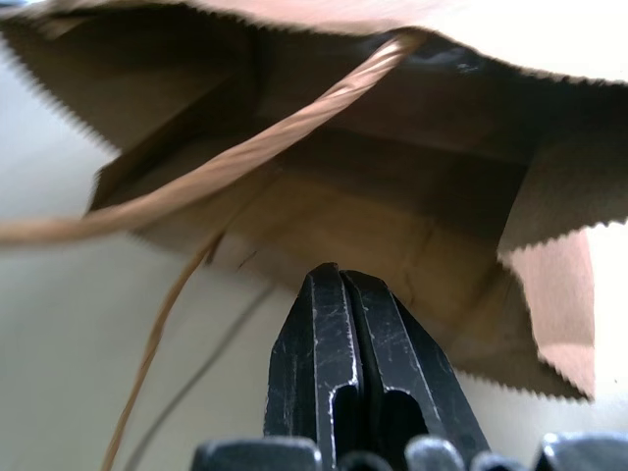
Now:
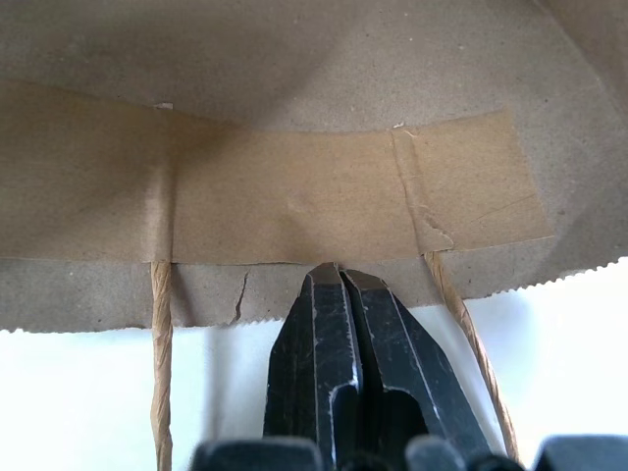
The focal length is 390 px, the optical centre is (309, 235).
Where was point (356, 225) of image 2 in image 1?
hidden
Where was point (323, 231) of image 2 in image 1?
hidden
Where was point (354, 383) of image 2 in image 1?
on the gripper
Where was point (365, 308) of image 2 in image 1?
on the gripper
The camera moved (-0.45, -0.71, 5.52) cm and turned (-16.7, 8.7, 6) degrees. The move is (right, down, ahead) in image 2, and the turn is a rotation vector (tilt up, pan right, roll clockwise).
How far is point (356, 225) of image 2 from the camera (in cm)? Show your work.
Match in image 1: hidden, so can't triangulate
Estimated depth ≈ 11.0 cm
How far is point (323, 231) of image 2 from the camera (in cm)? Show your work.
Match in image 1: hidden, so can't triangulate
Estimated depth ≈ 10.8 cm
